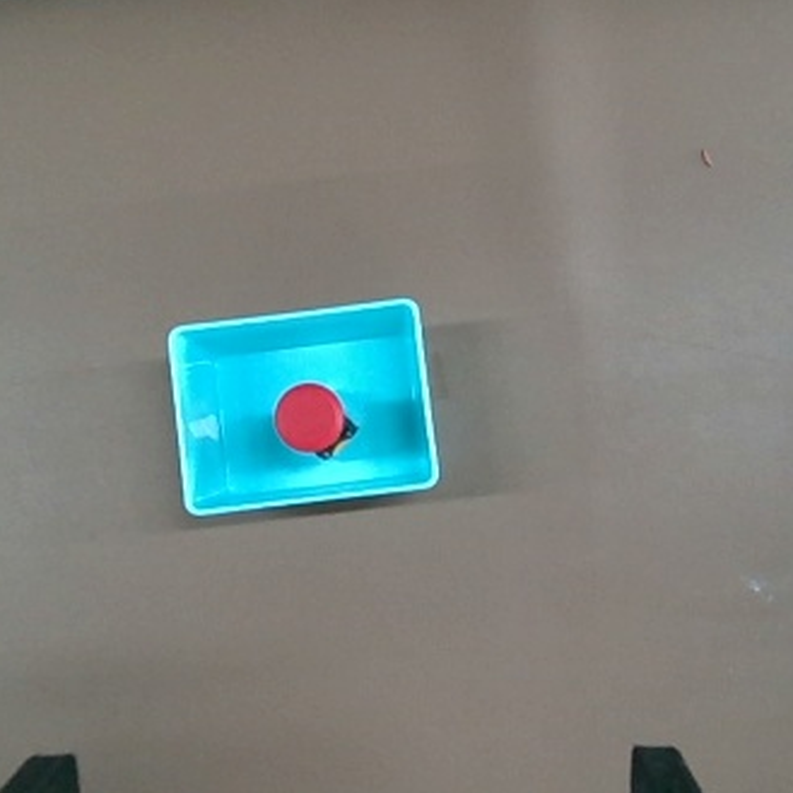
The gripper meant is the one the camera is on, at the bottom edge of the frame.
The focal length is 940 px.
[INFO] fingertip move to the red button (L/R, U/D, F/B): Left 5 centimeters, up 3 centimeters, forward 36 centimeters
